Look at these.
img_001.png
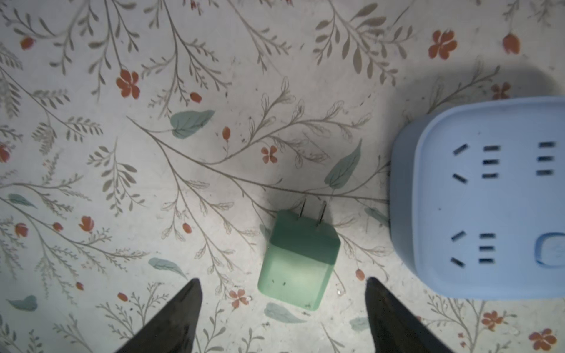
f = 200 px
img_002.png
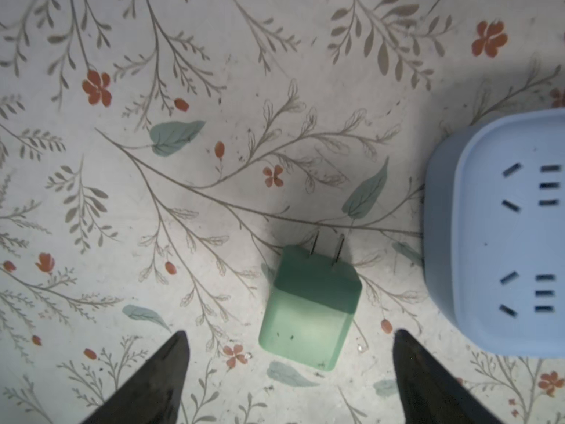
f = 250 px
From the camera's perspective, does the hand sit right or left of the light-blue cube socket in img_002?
left
